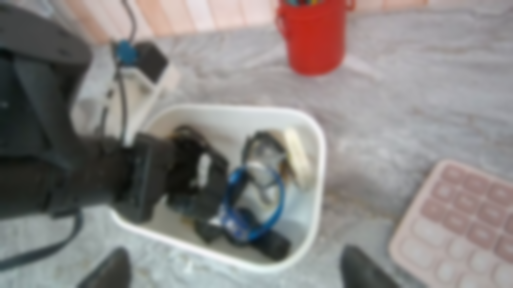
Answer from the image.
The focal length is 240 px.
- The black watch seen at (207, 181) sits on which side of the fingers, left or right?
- The answer is left.
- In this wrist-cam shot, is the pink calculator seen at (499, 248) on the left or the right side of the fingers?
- I'm going with right.
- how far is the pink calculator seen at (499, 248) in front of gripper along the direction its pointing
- It's 0.071 metres.
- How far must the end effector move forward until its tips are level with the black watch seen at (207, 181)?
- The black watch seen at (207, 181) is 0.132 metres ahead.
